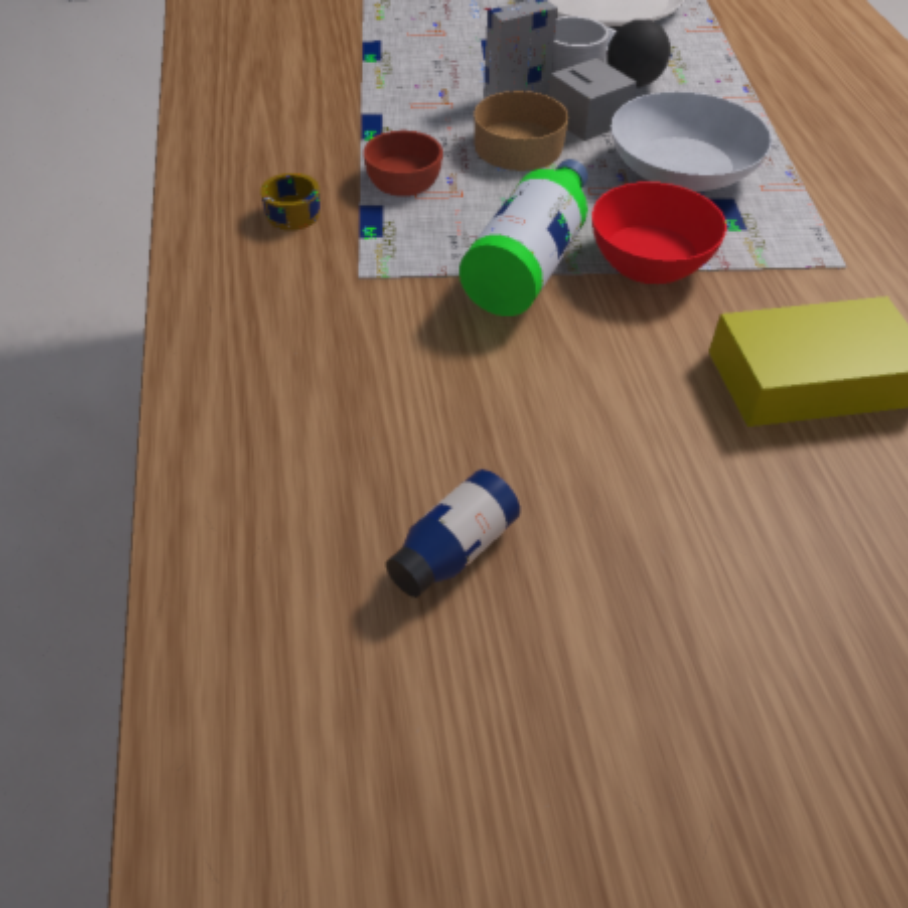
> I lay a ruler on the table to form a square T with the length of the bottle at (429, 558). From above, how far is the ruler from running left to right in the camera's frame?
40°.
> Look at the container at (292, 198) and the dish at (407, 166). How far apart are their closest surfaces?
0.053 m.
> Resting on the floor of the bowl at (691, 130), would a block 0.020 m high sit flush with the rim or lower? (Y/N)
Y.
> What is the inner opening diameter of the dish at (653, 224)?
0.109 m.
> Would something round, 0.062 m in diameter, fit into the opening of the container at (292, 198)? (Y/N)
N.
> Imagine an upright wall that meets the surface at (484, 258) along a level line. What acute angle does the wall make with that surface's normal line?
90°.
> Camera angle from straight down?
41°.
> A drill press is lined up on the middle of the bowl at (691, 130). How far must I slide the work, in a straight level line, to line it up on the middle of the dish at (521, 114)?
0.163 m.
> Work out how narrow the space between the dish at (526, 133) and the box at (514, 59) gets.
0.028 m.
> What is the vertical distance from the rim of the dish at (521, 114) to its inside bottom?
0.031 m.
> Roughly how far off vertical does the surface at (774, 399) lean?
0°.
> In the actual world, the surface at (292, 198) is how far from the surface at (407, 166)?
0.118 m.
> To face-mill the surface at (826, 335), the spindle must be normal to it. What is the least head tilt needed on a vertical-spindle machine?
0°.
